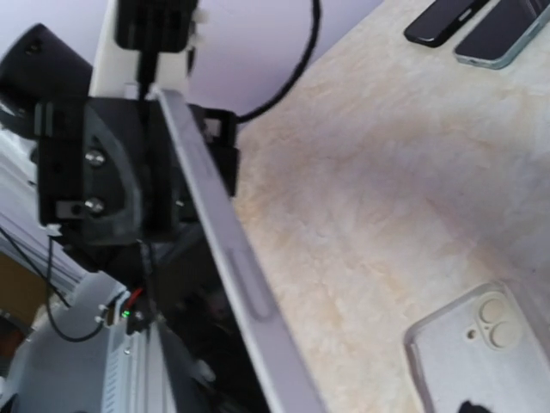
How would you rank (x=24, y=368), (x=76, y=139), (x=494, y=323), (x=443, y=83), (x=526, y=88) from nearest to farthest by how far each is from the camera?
(x=76, y=139), (x=494, y=323), (x=526, y=88), (x=443, y=83), (x=24, y=368)

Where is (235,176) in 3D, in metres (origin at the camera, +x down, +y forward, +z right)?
(-0.017, 0.243, -0.019)

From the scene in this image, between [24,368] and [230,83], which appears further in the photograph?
[24,368]

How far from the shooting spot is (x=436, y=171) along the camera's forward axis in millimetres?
344

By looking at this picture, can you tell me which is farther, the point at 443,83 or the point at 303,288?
the point at 443,83

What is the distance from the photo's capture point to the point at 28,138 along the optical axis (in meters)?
0.31

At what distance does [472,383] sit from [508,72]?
10.68 inches

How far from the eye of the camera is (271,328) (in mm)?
63

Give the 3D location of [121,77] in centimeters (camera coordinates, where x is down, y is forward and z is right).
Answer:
(-6.5, 20.9, -7.5)

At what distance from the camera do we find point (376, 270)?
0.33 meters

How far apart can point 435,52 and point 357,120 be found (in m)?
0.12

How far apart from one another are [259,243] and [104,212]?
0.948 ft

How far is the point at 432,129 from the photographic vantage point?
38.0 centimetres

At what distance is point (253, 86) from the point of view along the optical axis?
72.0 centimetres

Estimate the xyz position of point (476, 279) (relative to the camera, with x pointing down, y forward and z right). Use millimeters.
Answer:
(46, 260, 130)

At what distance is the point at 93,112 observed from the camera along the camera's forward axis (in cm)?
17.4

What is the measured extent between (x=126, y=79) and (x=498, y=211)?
0.25 meters

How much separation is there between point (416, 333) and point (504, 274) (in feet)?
0.22

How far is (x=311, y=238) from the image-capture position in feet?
1.34

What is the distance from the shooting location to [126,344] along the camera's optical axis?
0.53m

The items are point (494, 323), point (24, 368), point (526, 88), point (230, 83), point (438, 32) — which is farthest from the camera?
point (24, 368)

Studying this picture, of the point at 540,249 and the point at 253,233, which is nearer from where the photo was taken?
the point at 540,249

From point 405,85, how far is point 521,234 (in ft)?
0.82
